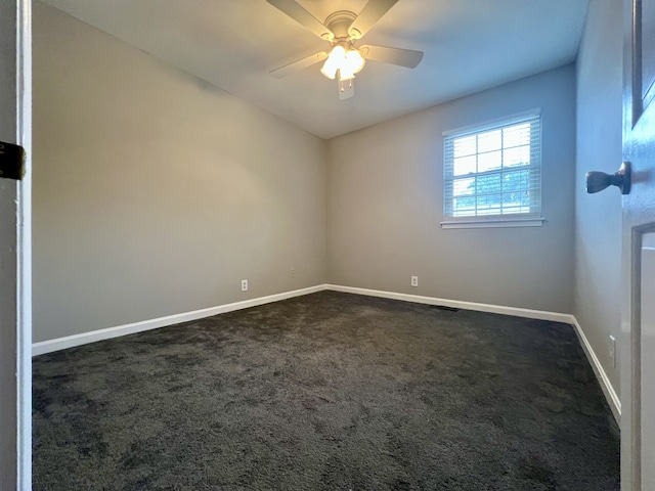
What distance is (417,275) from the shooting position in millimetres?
3641

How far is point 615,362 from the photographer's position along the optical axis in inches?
52.2

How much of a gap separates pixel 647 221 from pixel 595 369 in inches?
68.7

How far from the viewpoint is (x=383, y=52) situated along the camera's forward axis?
212cm

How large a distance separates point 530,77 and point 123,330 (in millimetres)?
4481

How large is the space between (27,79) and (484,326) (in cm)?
305

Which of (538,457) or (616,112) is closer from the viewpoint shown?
(538,457)

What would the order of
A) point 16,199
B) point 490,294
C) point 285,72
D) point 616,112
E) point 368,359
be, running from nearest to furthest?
point 16,199 → point 616,112 → point 368,359 → point 285,72 → point 490,294

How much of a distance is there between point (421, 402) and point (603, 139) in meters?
1.78

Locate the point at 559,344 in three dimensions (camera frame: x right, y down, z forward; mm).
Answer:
(1748, 745, 2168)

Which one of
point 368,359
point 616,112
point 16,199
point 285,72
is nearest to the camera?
point 16,199

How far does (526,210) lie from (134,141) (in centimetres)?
380

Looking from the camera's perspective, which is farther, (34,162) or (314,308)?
(314,308)

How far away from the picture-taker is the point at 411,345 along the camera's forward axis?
2.20 m

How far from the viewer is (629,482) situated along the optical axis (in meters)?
0.59

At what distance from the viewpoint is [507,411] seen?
4.50 ft

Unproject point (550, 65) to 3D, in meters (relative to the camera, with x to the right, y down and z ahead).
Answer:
(2.06, -1.66, 2.66)

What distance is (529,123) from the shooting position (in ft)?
9.41

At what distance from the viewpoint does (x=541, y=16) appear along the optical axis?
2096 millimetres

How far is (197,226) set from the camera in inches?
118

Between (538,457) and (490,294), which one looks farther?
(490,294)

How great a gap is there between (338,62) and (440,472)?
2425 millimetres

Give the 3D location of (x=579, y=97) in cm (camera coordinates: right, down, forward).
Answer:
(208, -122, 237)
